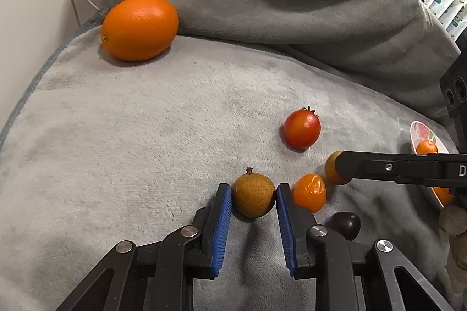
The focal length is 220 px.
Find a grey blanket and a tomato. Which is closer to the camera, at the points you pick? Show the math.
Grey blanket: at (109, 151), depth ≈ 11.6 cm
Tomato: at (302, 127), depth ≈ 17.2 cm
Depths: 11.6 < 17.2
Closer: grey blanket
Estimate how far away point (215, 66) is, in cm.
21.0
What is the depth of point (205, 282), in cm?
9.2
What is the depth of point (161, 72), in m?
0.177
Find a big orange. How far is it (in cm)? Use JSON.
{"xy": [141, 27], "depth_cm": 14.7}
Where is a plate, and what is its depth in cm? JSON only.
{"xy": [421, 132], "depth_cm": 28.0}
